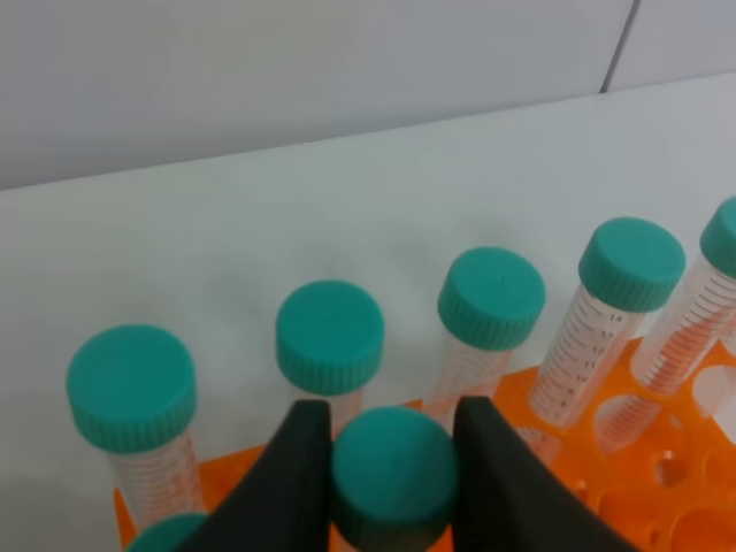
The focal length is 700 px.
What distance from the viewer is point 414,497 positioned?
0.100m

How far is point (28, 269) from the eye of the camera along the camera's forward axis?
25.7 centimetres

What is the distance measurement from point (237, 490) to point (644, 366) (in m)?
0.140

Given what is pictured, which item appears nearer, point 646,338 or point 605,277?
point 605,277

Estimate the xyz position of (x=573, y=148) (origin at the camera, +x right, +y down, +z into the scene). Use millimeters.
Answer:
(99, -65, 349)

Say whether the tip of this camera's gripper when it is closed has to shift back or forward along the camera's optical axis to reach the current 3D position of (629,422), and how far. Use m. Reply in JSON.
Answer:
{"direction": "forward", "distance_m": 0.082}

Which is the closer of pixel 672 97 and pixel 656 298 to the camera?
pixel 656 298

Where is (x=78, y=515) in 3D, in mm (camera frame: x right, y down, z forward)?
(-84, 67, 200)

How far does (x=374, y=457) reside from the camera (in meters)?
0.104

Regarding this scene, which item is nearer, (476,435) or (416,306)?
(476,435)

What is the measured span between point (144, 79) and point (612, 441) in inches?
8.94

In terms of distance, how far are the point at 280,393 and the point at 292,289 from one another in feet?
0.152

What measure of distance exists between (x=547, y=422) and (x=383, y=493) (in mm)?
93

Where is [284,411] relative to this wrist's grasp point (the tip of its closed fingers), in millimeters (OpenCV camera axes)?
(-33, 13, 108)

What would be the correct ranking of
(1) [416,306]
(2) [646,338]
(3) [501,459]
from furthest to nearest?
(1) [416,306]
(2) [646,338]
(3) [501,459]

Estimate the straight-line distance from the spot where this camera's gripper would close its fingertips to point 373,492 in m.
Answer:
0.024

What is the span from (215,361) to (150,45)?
13.3 cm

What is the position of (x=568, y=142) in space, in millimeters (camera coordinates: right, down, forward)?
(98, -70, 353)

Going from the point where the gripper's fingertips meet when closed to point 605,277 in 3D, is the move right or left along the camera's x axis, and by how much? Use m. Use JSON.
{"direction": "right", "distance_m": 0.043}

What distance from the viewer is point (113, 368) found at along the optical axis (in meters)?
0.104

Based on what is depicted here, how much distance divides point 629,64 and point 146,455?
0.370 m

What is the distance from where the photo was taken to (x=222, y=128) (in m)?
0.322

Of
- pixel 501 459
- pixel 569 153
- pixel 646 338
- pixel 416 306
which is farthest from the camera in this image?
pixel 569 153

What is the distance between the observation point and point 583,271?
14.7cm

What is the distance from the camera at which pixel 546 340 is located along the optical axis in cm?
26.4

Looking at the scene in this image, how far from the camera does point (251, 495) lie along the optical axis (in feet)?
0.293

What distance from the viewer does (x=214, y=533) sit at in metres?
0.081
